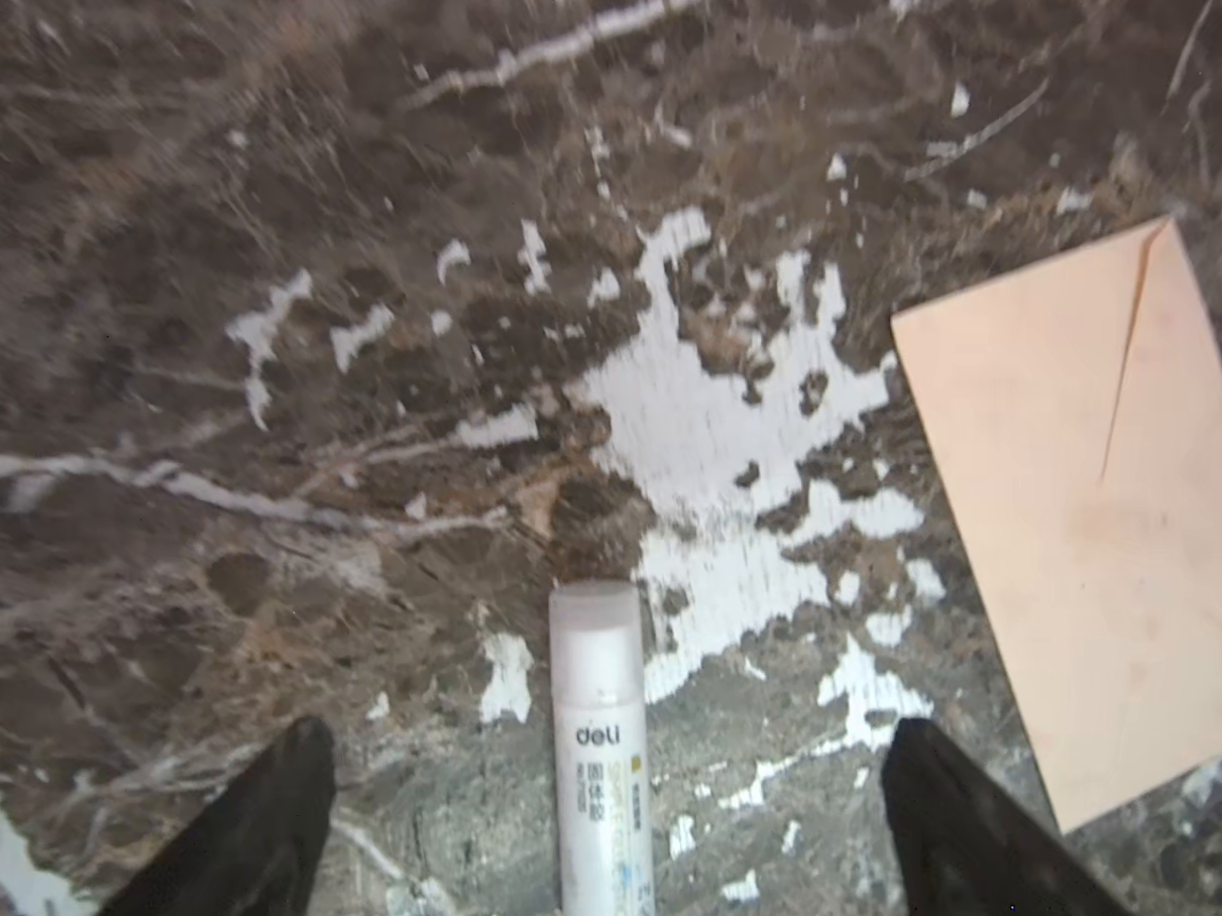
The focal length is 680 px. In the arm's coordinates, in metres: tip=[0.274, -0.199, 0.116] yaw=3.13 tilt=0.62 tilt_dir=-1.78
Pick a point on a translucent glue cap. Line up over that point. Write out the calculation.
Translucent glue cap: at (594, 607)
Spot straight below the gripper: (551, 617)
Offset right in the picture ≈ 0.012 m
Offset up in the picture ≈ 0.003 m
Picture right, in the arm's axes = (cos(yaw), sin(yaw)) = (cos(3.13), sin(3.13)) = (-1.000, 0.012)
Picture up, in the arm's axes = (-sin(yaw), cos(yaw)) = (-0.012, -1.000)
Move = offset right × picture right + offset up × picture up = 0.012 × (-1.000, 0.012) + 0.003 × (-0.012, -1.000) = (-0.012, -0.003) m
New position = tip + move = (0.274, -0.199) + (-0.012, -0.003) = (0.262, -0.202) m
Length of the move = √((-0.012)² + (-0.003)²) = 0.012 m
Lined up already (within 0.02 m)? 0.012 < 0.02, so yes
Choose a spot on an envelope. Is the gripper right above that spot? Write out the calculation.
Envelope: at (1152, 624)
Spot straight below the gripper: (551, 617)
Offset right in the picture ≈ 0.198 m
Offset up in the picture ≈ -0.010 m
Picture right, in the arm's axes = (cos(yaw), sin(yaw)) = (cos(3.13), sin(3.13)) = (-1.000, 0.012)
Picture up, in the arm's axes = (-sin(yaw), cos(yaw)) = (-0.012, -1.000)
Move = offset right × picture right + offset up × picture up = 0.198 × (-1.000, 0.012) + (-0.010) × (-0.012, -1.000) = (-0.198, 0.012) m
New position = tip + move = (0.274, -0.199) + (-0.198, 0.012) = (0.076, -0.187) m
Length of the move = √((-0.198)² + 0.012²) = 0.198 m
Lined up (within 0.02 m)? 0.198 ≥ 0.02, so no
